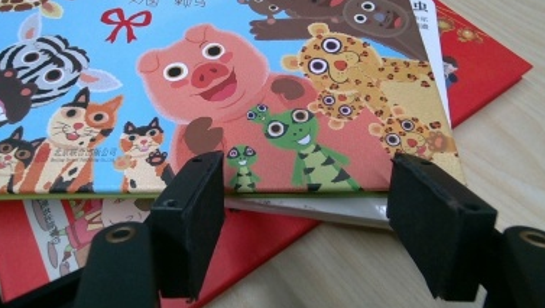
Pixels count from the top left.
Query: does pixel (x=409, y=271) exceed 7 inches in distance from the camera
True or false?
Result: false
Query: What's the distance from my viewpoint to pixel (x=350, y=32)? Roughly is fine. Tell me briefly.
Result: Somewhere near 5 inches.
Query: depth check: pixel (x=434, y=32) vs pixel (x=232, y=181), which is farther
Tell me briefly.
Result: Pixel (x=434, y=32), it's more distant.
Query: Pixel (x=434, y=32) to pixel (x=232, y=181), how far? Roughly is fine. Tell me briefly.
Result: That's roughly 5 inches.
Query: In this photo, does pixel (x=256, y=109) lie less than 9 inches from the point the shot was taken from? True or false?
Result: true
Query: What's the camera depth reading for pixel (x=62, y=236)? Roughly is fine. Tell me briefly.
Result: It's roughly 5 inches from the lens.
Query: Give me the range from the camera to pixel (x=44, y=70). Roughly is fine. Tell me briefly.
Result: About 5 inches.
